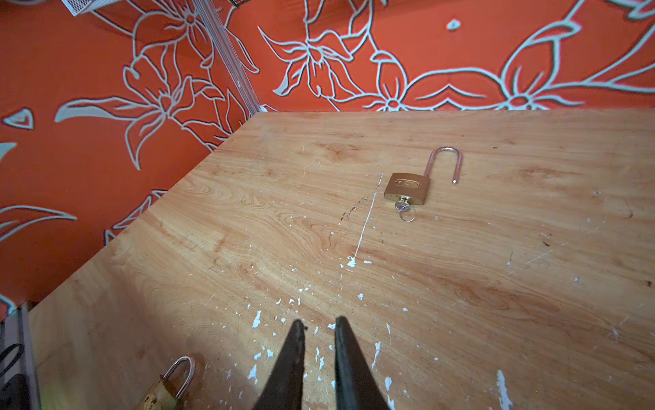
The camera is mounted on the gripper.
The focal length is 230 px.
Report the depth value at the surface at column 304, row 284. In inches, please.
12.2

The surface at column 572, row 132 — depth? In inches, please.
13.2

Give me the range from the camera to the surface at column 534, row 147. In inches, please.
13.3

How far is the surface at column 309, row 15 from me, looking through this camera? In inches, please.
20.8

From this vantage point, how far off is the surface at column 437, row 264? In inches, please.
10.7

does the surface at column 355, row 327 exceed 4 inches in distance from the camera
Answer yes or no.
yes

